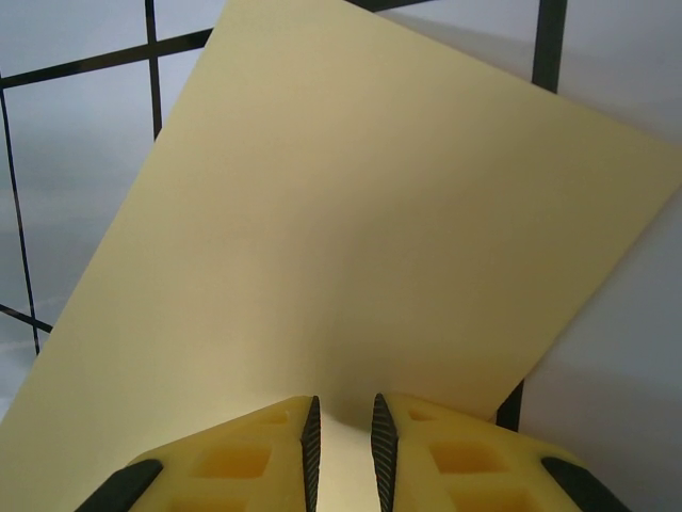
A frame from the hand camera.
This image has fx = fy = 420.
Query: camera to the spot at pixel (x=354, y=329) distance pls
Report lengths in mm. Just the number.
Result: 92
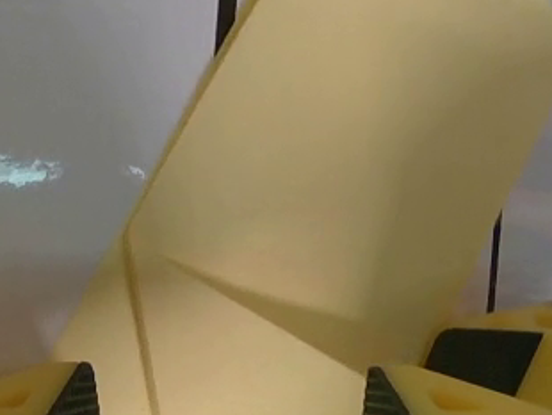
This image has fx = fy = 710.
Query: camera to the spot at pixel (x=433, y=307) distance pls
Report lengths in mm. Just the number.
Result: 169
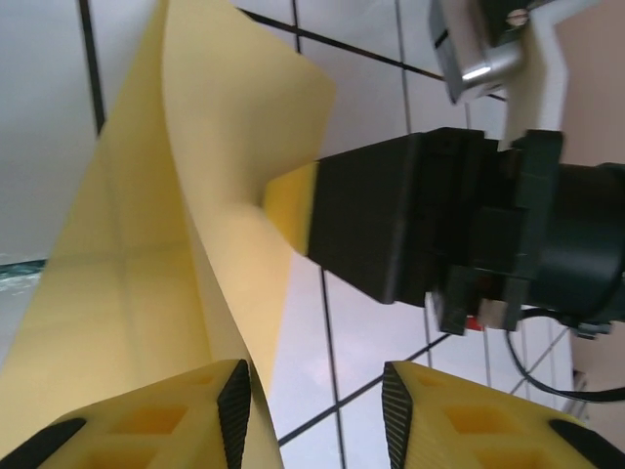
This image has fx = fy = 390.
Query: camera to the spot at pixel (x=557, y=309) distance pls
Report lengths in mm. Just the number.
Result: 138
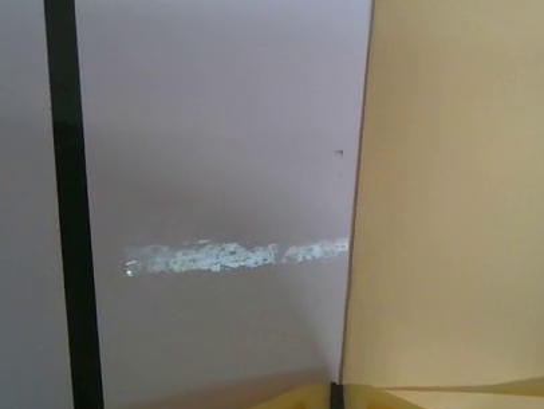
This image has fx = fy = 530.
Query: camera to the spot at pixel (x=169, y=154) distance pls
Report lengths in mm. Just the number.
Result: 84
